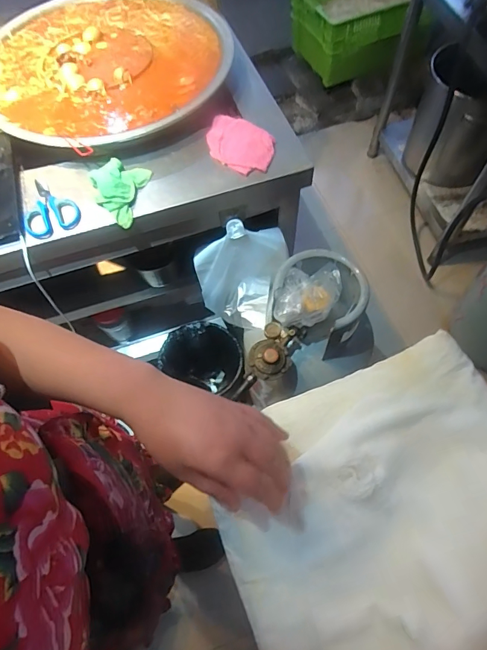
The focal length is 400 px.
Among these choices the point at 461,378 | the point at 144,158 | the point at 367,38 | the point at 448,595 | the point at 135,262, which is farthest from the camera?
the point at 367,38

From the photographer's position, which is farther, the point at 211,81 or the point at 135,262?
the point at 135,262

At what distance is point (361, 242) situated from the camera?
205.4cm

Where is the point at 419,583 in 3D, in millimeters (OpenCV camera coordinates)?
(166, 244, 381)

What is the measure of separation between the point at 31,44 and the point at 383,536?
1.22 metres

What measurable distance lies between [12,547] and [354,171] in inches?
84.83

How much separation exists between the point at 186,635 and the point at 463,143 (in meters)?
1.84

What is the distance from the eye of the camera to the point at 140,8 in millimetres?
1005

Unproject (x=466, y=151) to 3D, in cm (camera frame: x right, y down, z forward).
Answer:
(82.8, -64.4, 149.9)

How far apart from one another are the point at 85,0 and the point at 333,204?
1.48m

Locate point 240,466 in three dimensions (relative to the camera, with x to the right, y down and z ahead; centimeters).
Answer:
(-0.2, 11.2, 31.7)

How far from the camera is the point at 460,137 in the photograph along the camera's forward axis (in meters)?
1.47

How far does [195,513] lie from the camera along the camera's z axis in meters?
1.25

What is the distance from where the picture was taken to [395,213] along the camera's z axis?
1.87 metres

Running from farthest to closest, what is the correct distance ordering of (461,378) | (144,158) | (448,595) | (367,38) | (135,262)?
(367,38) → (135,262) → (144,158) → (461,378) → (448,595)

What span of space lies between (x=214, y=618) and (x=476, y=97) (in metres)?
1.80

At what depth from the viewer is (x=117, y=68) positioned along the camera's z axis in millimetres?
905

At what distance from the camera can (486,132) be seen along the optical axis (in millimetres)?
1416

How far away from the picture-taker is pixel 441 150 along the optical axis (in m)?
1.56

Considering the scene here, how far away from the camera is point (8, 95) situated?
0.89 m

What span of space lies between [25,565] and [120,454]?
354 mm

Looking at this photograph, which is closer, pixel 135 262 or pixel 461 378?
pixel 461 378

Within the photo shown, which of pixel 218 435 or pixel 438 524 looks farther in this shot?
pixel 438 524
